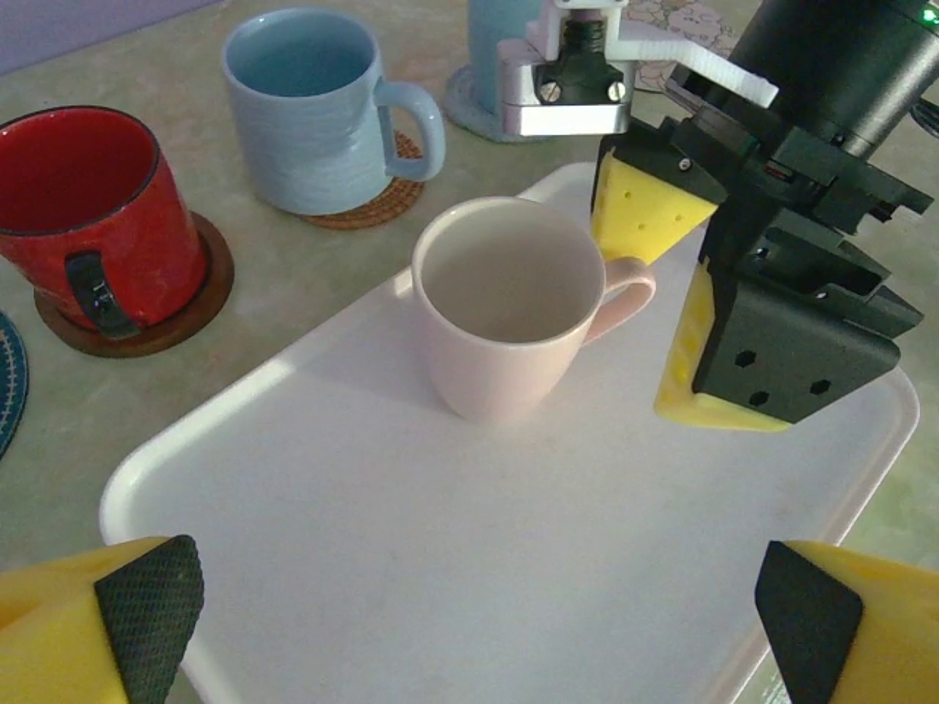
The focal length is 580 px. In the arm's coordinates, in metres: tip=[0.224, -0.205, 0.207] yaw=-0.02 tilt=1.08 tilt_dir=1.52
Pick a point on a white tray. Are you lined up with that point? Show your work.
White tray: at (402, 553)
Where the gripper would land, going straight down: (448, 650)
Offset right in the picture ≈ -0.024 m
Offset up in the picture ≈ 0.042 m
Picture right, in the arm's axes = (cos(yaw), sin(yaw)) = (cos(-0.02), sin(-0.02)) = (1.000, -0.020)
Picture up, in the arm's axes = (-sin(yaw), cos(yaw)) = (0.020, 1.000)
Move = offset right · picture right + offset up · picture up = -0.024 · (1.000, -0.020) + 0.042 · (0.020, 1.000) = (-0.023, 0.042) m
Target = tip + move = (0.224, -0.205) + (-0.023, 0.042) = (0.201, -0.163) m
Length of the move = √((-0.023)² + 0.042²) = 0.048 m
Lined up (within 0.02 m)? 0.048 ≥ 0.02, so no
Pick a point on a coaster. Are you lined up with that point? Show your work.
Coaster: at (178, 329)
Where the gripper would land, going straight down: (448, 650)
Offset right in the picture ≈ -0.159 m
Offset up in the picture ≈ 0.158 m
Picture right, in the arm's axes = (cos(yaw), sin(yaw)) = (cos(-0.02), sin(-0.02)) = (1.000, -0.020)
Picture up, in the arm's axes = (-sin(yaw), cos(yaw)) = (0.020, 1.000)
Move = offset right · picture right + offset up · picture up = -0.159 · (1.000, -0.020) + 0.158 · (0.020, 1.000) = (-0.156, 0.161) m
Target = tip + move = (0.224, -0.205) + (-0.156, 0.161) = (0.068, -0.044) m
Length of the move = √((-0.156)² + 0.161²) = 0.224 m
Lined up (within 0.02 m)? 0.224 ≥ 0.02, so no
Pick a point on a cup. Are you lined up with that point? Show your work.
Cup: at (514, 279)
Where the gripper would land, going straight down: (448, 650)
Offset right in the picture ≈ 0.026 m
Offset up in the picture ≈ 0.164 m
Picture right, in the arm's axes = (cos(yaw), sin(yaw)) = (cos(-0.02), sin(-0.02)) = (1.000, -0.020)
Picture up, in the arm's axes = (-sin(yaw), cos(yaw)) = (0.020, 1.000)
Move = offset right · picture right + offset up · picture up = 0.026 · (1.000, -0.020) + 0.164 · (0.020, 1.000) = (0.029, 0.163) m
Target = tip + move = (0.224, -0.205) + (0.029, 0.163) = (0.253, -0.042) m
Length of the move = √(0.029² + 0.163²) = 0.166 m
Lined up (within 0.02 m)? 0.166 ≥ 0.02, so no
